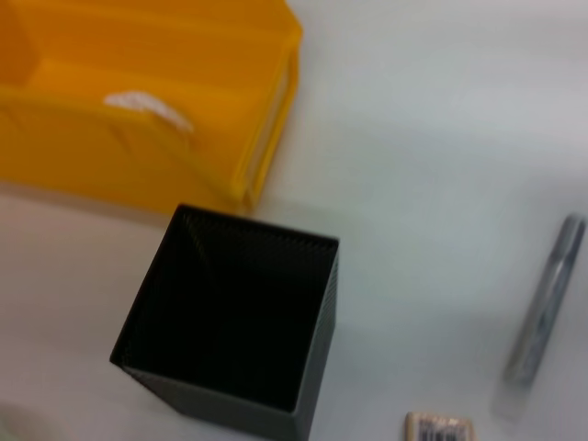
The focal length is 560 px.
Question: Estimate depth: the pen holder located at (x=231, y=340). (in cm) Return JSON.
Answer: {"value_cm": 32.3}

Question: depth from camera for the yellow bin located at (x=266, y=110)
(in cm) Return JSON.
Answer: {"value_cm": 33.1}

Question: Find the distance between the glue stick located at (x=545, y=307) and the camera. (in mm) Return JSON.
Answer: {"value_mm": 322}

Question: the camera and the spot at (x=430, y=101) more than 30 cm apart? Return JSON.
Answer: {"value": true}

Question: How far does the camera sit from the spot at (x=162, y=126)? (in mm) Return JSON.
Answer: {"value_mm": 265}

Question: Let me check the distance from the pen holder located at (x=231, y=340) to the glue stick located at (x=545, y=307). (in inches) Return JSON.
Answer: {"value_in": 7.1}

